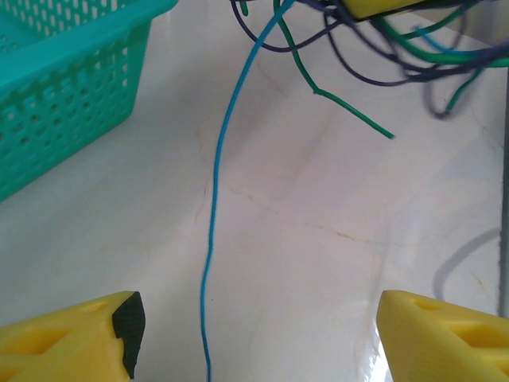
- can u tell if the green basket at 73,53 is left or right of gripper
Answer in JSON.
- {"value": "left"}
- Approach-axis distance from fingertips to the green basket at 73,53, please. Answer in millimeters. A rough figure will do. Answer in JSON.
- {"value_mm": 85}
